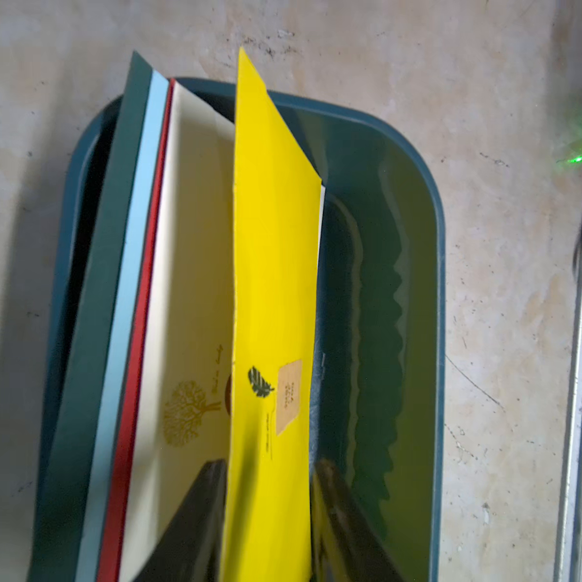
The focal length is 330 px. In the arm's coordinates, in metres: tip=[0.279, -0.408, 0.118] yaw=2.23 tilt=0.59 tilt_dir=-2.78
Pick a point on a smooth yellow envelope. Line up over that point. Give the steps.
Smooth yellow envelope: at (273, 226)
Going straight down, the gripper lands at: (241, 398)
Error right in the image ≈ -0.001 m
Error up in the image ≈ 0.069 m
Image right, in the arm's axes = (cos(yaw), sin(yaw)) = (cos(2.23), sin(2.23)) = (-0.612, 0.790)
Image up, in the arm's axes = (-sin(yaw), cos(yaw)) = (-0.790, -0.612)
Move = error right × image right + error up × image up = -0.001 × (-0.612, 0.790) + 0.069 × (-0.790, -0.612) = (-0.054, -0.043) m
Goal = tip + move = (0.279, -0.408) + (-0.054, -0.043) = (0.225, -0.451) m
Distance to move = √((-0.054)² + (-0.043)²) = 0.069 m
Lined up before the move (within 0.02 m)? 0.069 ≥ 0.02, so no
